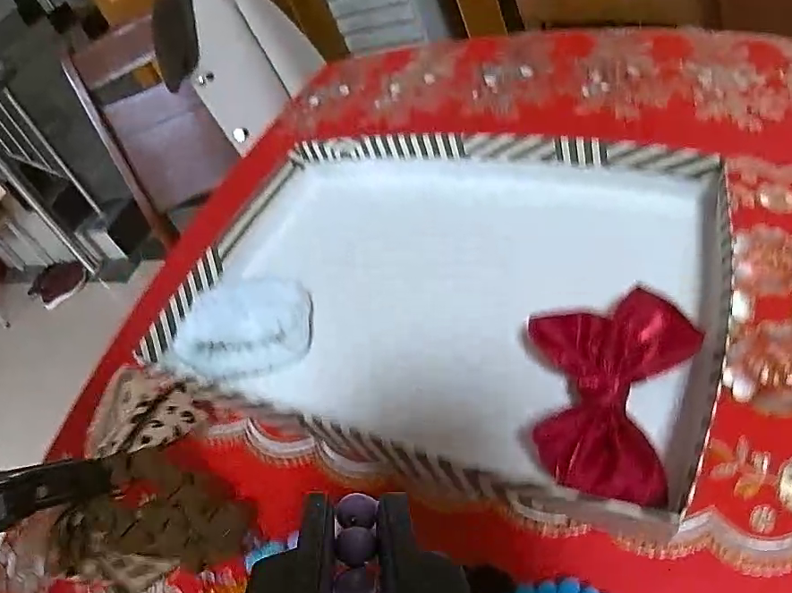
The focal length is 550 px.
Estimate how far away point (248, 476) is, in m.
0.30
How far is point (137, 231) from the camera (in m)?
2.17
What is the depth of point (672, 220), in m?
0.28
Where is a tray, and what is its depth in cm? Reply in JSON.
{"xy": [428, 461], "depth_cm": 22.8}
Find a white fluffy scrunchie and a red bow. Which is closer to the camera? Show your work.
White fluffy scrunchie: at (249, 326), depth ≈ 32.5 cm
Red bow: at (607, 389), depth ≈ 22.4 cm
Comparison: 22.4 < 32.5
Answer: red bow
